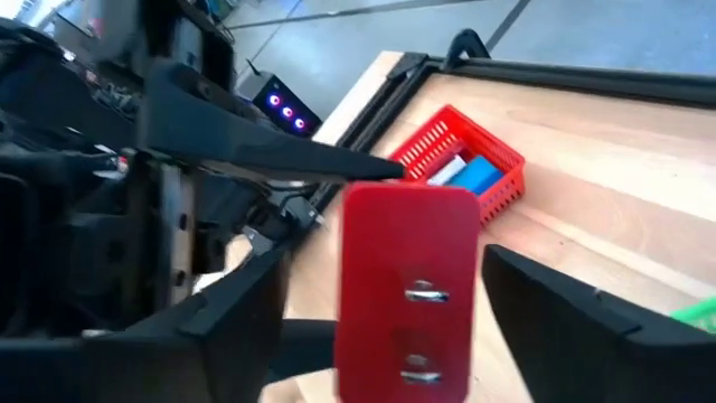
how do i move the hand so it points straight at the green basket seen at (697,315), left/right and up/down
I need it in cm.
19.3 centimeters right; 8.5 centimeters down

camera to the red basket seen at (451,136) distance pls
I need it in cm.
47.2 centimeters

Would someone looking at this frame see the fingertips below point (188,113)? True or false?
true

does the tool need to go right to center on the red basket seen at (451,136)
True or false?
true

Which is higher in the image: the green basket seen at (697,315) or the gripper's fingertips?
the gripper's fingertips

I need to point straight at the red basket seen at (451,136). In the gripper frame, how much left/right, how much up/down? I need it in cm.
11.2 centimeters right; 3.4 centimeters down

